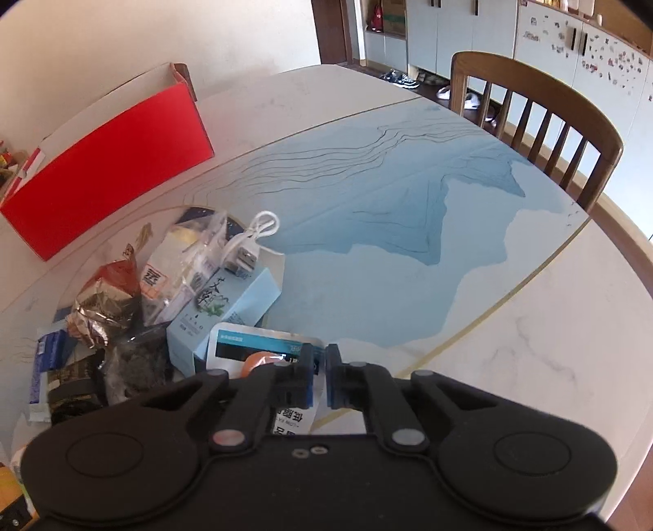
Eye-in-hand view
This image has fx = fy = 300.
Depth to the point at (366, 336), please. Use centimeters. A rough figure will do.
19 cm
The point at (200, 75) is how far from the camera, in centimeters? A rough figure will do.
93 cm
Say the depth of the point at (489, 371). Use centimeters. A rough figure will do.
16 cm
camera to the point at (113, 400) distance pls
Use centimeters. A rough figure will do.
17 cm
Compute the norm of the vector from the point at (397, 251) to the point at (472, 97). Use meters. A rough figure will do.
2.31 m
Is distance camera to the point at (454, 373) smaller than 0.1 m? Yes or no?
no
